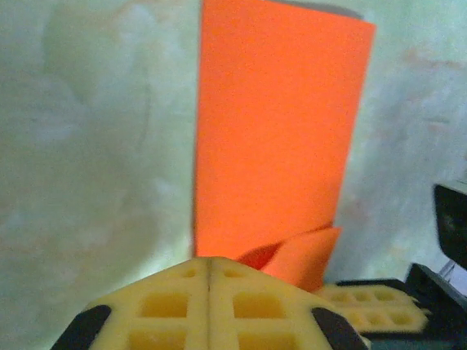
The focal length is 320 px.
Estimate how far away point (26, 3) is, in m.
0.062
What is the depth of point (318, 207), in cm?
16.4
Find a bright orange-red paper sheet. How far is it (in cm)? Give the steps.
Position in the image: (282, 72)
Endpoints: (246, 254), (289, 4)
Apparent size = sqrt((289 - 246)^2 + (254 - 4)^2) = 254 px
Physical size ≈ 9.8 cm
Depth = focal length * physical size / apparent size = 320 * 9.8 / 254 = 12.3 cm
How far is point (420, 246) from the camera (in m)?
0.359
